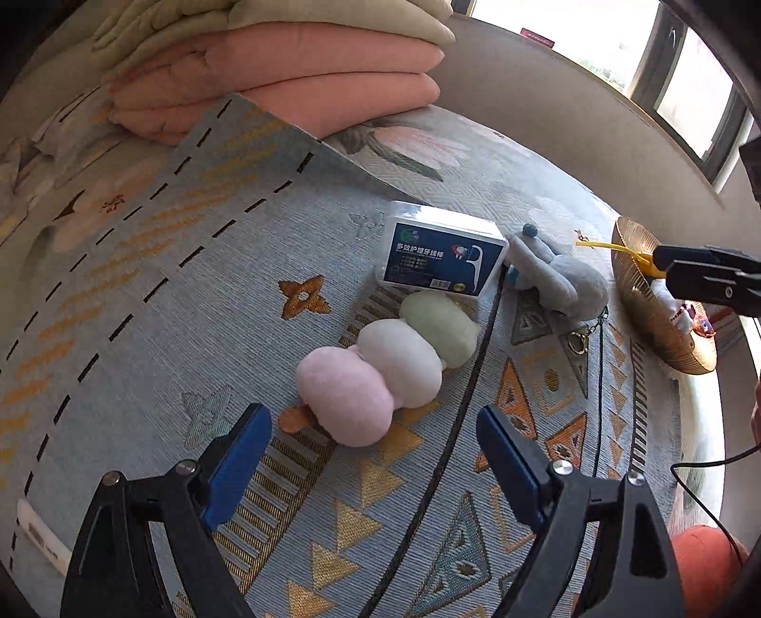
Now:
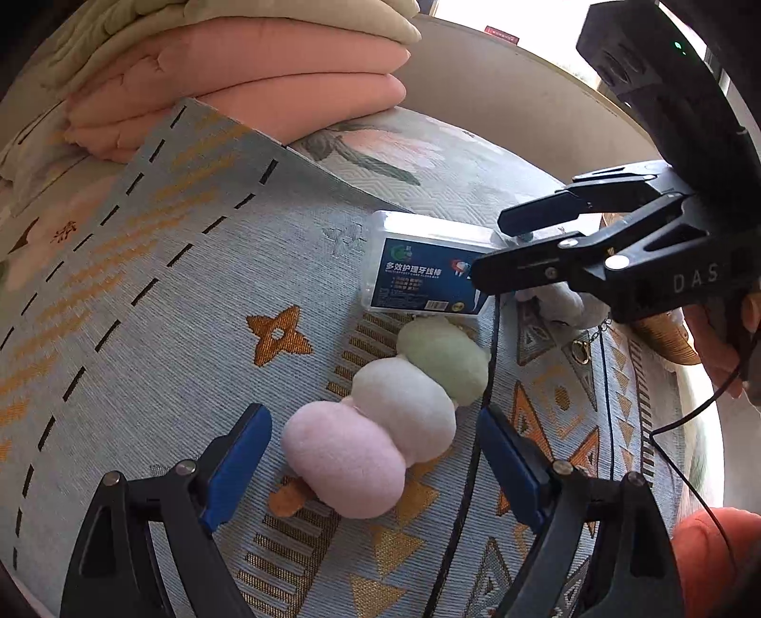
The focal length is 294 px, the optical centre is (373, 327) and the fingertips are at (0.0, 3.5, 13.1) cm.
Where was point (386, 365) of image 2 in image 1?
[387, 324]
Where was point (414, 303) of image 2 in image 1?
[420, 280]
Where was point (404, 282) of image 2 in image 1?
[411, 261]
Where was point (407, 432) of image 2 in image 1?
[399, 380]
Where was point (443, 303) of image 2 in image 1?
[445, 282]
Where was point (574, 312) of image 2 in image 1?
[567, 302]
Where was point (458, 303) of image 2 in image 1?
[460, 283]
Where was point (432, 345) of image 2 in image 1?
[429, 314]
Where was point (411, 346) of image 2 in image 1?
[411, 313]
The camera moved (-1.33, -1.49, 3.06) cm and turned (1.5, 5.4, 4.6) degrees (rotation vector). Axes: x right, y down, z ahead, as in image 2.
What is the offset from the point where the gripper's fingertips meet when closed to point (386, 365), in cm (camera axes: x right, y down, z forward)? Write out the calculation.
Same point in image 1: (387, 324)
Lens distortion: small
With the camera's turn undone = (387, 324) rotated by (-1.5, -5.4, -4.6) degrees = (359, 332)
Parallax in y = 332 - 365 = -33 px
Pixels from centre = 332 - 327 = 5 px
Depth = (focal length * move down - pixels from centre * move ahead) / parallax = (294 * (-1.49) - 5 * 3.06) / (-33) = (-438.06 - 15.3) / (-33) = -453.36 / (-33) = 13.7 cm
Right of the camera = (x - centre x) * depth / focal length = (386 - 373) * 13.7 / 294 = 0.6 cm
Down from the camera = (y - centre y) * depth / focal length = (365 - 327) * 13.7 / 294 = 1.8 cm
From the fingertips = (right, down, depth) - fingertips = (0.6, 1.8, 13.7) - (0.0, 3.5, 13.1) = (0.6, -1.7, 0.6) cm
Between the fingers? maybe
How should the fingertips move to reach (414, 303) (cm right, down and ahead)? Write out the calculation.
Same point in image 1: (420, 280)
Lens distortion: small
With the camera's turn undone = (420, 280) rotated by (-1.5, -5.4, -4.6) degrees = (388, 286)
Parallax in x = 388 - 414 = -26 px
Pixels from centre = 388 - 373 = 15 px
Depth = (focal length * move right - pixels from centre * move ahead) / parallax = (294 * (-1.33) - 15 * 3.06) / (-26) = (-391.02 - 45.9) / (-26) = -436.92 / (-26) = 16.8 cm
Right of the camera = (x - centre x) * depth / focal length = (414 - 373) * 16.8 / 294 = 2.3 cm
Down from the camera = (y - centre y) * depth / focal length = (303 - 327) * 16.8 / 294 = -1.4 cm
From the fingertips = (right, down, depth) - fingertips = (2.3, -1.4, 16.8) - (0.0, 3.5, 13.1) = (2.3, -4.9, 3.7) cm
Between the fingers? no
